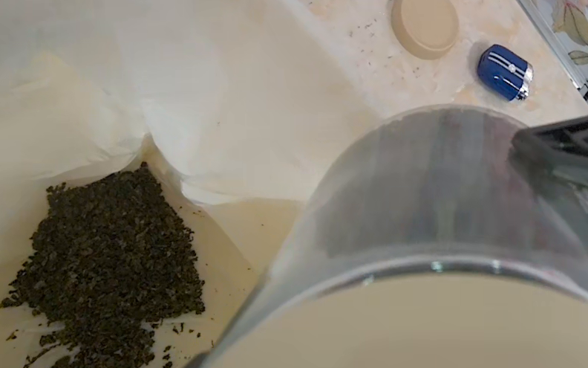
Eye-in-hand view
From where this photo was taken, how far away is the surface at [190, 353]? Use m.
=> Close to 0.46 meters.
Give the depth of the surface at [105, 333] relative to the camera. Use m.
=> It's 0.44 meters away.
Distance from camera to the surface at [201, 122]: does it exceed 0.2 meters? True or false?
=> True
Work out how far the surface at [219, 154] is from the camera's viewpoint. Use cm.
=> It's roughly 29 centimeters from the lens.
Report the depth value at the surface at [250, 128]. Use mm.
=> Its depth is about 256 millimeters.
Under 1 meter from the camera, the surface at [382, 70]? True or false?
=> True
